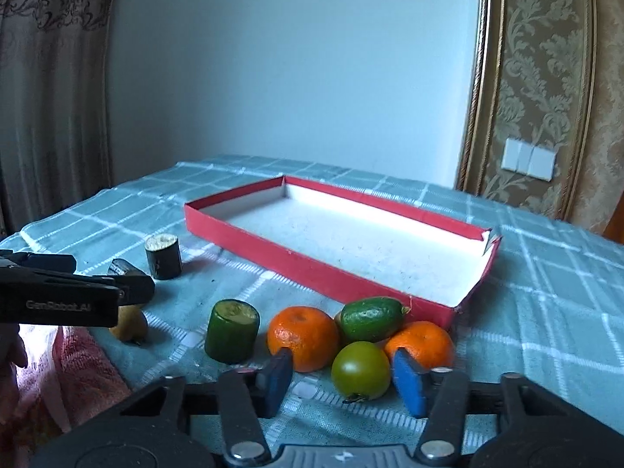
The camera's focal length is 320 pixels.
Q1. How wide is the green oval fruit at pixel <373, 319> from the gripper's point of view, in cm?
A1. About 2.8 centimeters

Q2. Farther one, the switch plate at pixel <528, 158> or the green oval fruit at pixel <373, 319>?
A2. The switch plate

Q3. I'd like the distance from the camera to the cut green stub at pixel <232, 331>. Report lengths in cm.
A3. About 19.4 centimeters

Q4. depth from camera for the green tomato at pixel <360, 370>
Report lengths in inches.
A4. About 6.9 inches

